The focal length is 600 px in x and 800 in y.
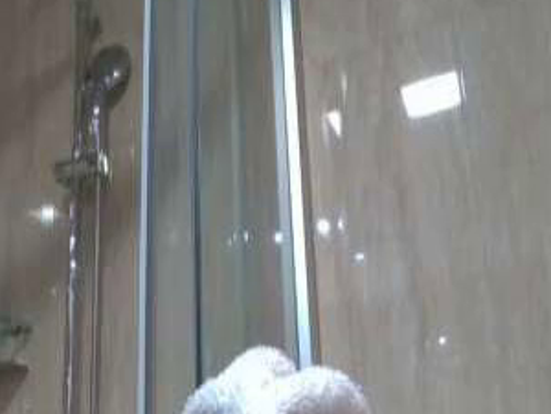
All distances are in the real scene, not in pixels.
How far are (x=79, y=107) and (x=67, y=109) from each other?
0.193 feet

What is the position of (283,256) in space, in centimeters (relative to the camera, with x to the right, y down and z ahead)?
(1.1, 6.5, 106.5)

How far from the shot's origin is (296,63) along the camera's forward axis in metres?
1.17

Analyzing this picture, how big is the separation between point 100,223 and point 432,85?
2.290ft

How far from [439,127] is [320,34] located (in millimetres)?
278

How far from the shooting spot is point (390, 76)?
1.12m

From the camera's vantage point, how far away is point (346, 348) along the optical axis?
1030mm

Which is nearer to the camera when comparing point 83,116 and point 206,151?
point 206,151

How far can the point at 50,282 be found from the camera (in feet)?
4.19

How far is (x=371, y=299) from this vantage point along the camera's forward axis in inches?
40.77

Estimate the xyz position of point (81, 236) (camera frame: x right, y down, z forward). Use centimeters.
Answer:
(-42.1, 4.6, 125.5)

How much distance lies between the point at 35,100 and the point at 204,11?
0.71 metres

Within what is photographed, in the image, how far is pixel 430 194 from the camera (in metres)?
1.05

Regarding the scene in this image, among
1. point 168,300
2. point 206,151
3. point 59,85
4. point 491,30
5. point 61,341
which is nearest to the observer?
point 168,300

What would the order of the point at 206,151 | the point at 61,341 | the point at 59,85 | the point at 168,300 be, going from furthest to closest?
the point at 59,85, the point at 61,341, the point at 206,151, the point at 168,300

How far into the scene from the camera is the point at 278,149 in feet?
3.68

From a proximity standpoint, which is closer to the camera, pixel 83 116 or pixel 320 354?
pixel 320 354

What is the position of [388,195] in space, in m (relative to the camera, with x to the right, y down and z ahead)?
(0.194, -0.015, 1.071)

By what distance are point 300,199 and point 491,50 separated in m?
0.38

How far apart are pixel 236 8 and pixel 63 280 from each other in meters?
0.59

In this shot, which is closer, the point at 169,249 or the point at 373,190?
the point at 169,249

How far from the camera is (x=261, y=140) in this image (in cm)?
106.5

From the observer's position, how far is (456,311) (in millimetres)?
985
